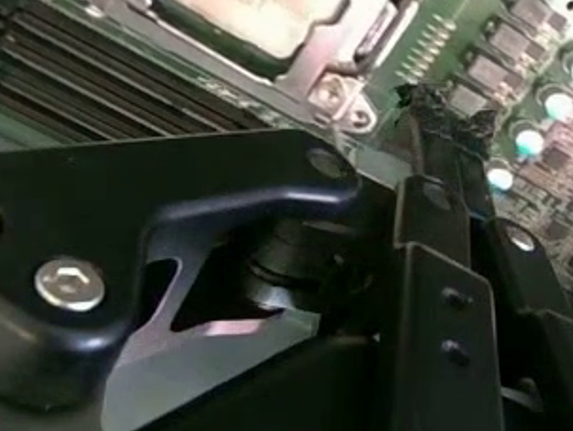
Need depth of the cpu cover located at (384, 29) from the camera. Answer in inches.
roughly 8.0 inches
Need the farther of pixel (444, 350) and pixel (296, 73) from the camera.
pixel (296, 73)
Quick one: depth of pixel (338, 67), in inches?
roughly 8.4 inches
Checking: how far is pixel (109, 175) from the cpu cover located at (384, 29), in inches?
roughly 5.2 inches
